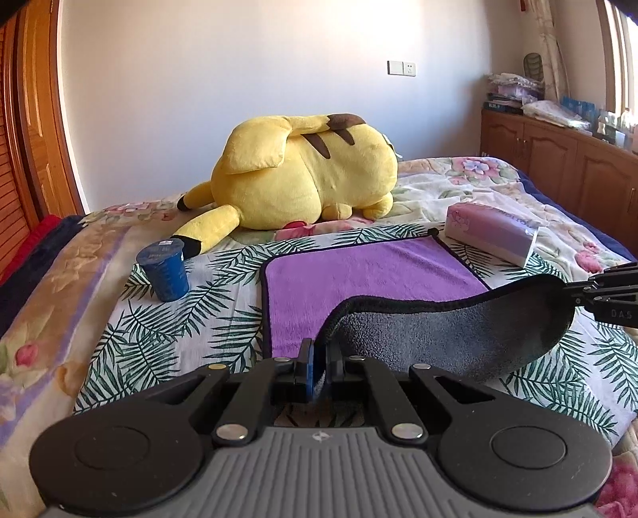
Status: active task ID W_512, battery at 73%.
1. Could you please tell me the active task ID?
The active task ID is W_512.
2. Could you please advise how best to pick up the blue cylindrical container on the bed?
Grip its sides gently, keeping it upright
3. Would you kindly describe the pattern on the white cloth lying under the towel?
Green leafy fronds
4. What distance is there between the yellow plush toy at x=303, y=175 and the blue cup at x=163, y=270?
31 cm
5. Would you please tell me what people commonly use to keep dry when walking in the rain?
An umbrella or raincoat
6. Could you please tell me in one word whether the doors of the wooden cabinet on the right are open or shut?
Shut
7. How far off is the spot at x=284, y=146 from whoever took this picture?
49 cm
